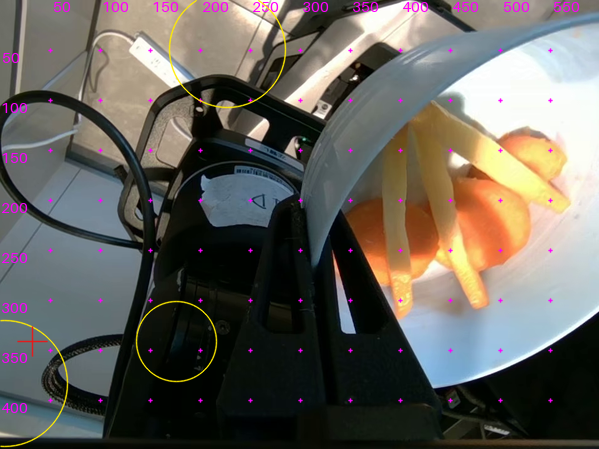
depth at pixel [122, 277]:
105.4 centimeters
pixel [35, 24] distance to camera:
67.3 centimeters
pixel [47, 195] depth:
108.9 centimeters
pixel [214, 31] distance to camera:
103.8 centimeters
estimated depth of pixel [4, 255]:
91.5 centimeters
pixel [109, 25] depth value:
103.1 centimeters
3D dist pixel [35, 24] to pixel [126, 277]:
62.3 centimeters
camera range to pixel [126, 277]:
105.9 centimeters
